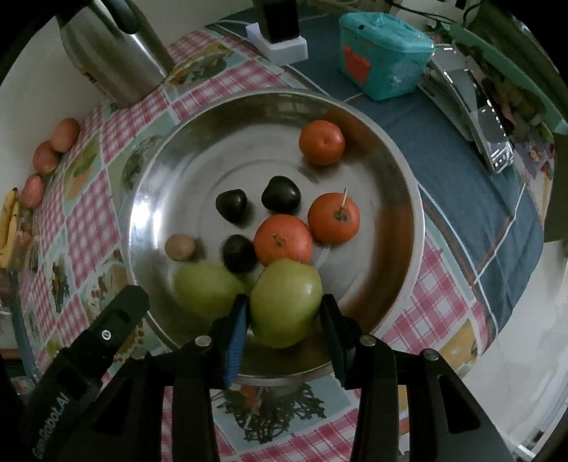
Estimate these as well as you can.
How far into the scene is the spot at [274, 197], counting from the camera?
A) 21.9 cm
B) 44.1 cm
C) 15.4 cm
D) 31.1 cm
C
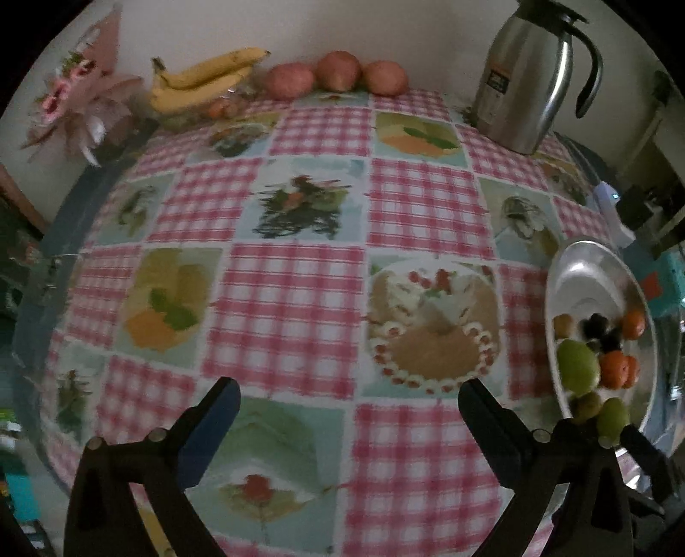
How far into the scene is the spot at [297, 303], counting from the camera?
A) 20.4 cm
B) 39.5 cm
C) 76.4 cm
A
